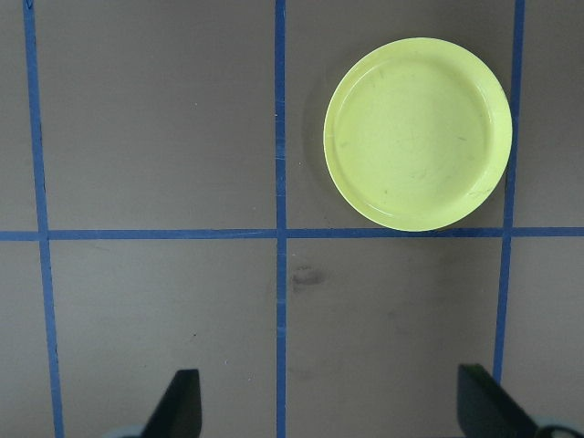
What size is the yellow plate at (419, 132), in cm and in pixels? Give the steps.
True span ~ 18.7 cm
Edges: (417, 37), (417, 231)
Apparent span = 231 - 37 = 194 px
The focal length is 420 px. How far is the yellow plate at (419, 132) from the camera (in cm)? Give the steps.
Distance = focal length * true span / apparent span = 420 * 18.7 / 194 = 40.5 cm
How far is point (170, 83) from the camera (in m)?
0.416
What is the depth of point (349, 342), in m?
0.458
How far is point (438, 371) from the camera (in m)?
0.465
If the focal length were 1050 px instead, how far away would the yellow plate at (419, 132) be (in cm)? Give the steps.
Distance = focal length * true span / apparent span = 1050 * 18.7 / 194 = 101.2 cm
